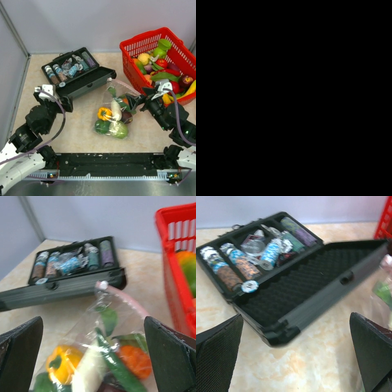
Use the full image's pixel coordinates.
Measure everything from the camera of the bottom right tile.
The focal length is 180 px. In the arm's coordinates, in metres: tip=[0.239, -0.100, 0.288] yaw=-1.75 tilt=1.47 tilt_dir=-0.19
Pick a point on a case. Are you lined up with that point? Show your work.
Case: pixel (284, 290)
Where the gripper would land, going straight down: (289, 376)
Gap right in the picture: about -0.017 m
Gap up in the picture: about 0.167 m
Picture right, in the arm's axes = (cos(yaw), sin(yaw)) = (cos(-1.75), sin(-1.75)) = (-0.178, -0.984)
Picture up, in the arm's axes = (-sin(yaw), cos(yaw)) = (0.984, -0.178)
Move = gap right * picture right + gap up * picture up = -0.017 * (-0.178, -0.984) + 0.167 * (0.984, -0.178) = (0.167, -0.013) m
New position = tip + move = (0.239, -0.100) + (0.167, -0.013) = (0.406, -0.113) m
Distance to move = sqrt(0.167^2 + (-0.013)^2) = 0.168 m
Lined up (within 0.02 m)? 0.168 >= 0.02, so no
